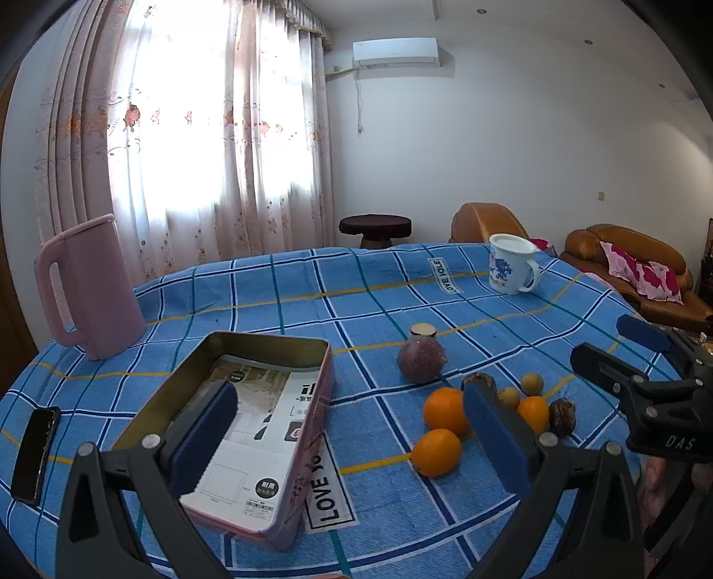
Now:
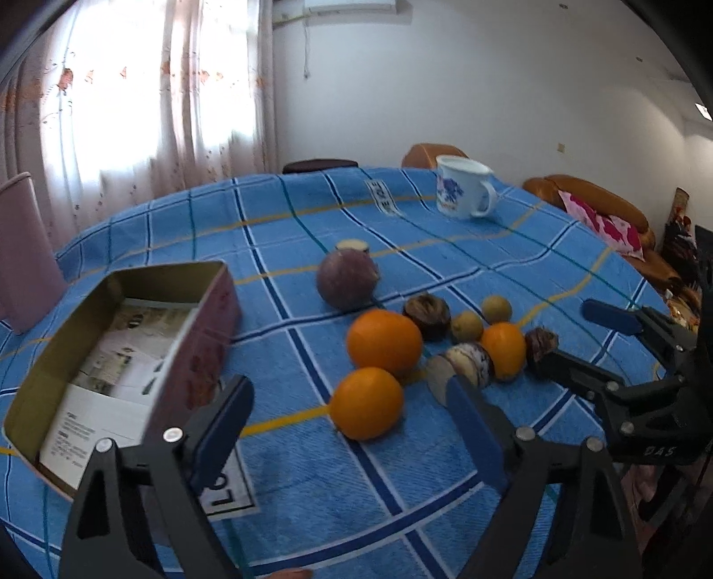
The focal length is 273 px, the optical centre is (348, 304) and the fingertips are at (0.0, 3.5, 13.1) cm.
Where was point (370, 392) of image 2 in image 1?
[440, 445]
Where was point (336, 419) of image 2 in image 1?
[415, 462]
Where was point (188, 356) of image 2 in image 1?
[312, 418]
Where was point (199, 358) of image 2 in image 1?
[316, 418]
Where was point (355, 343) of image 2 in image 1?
[429, 411]
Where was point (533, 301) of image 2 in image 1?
[563, 374]
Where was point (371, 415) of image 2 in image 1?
[440, 459]
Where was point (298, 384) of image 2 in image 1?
[386, 438]
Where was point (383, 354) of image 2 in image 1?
[448, 419]
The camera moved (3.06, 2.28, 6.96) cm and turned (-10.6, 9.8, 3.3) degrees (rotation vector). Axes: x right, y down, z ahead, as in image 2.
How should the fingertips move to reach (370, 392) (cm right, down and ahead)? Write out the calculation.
Match in image 1: (440, 445)
Lens distortion: too large to triangulate
Depth ≈ 12.5 cm
Right of the camera ≈ 1.0 cm
Down from the camera ≈ 4.2 cm
Offset = (right, down, depth) - fingertips = (1.0, 4.2, 12.5) - (0.0, 3.5, 13.1) = (1.0, 0.7, -0.6) cm
Would the fingertips close on that exact spot? yes
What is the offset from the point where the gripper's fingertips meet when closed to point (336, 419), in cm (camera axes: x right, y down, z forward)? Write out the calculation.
Match in image 1: (415, 462)
Lens distortion: too large to triangulate
Depth ≈ 12.9 cm
Right of the camera ≈ -0.6 cm
Down from the camera ≈ 5.8 cm
Offset = (right, down, depth) - fingertips = (-0.6, 5.8, 12.9) - (0.0, 3.5, 13.1) = (-0.6, 2.3, -0.2) cm
Would the fingertips close on that exact spot? no
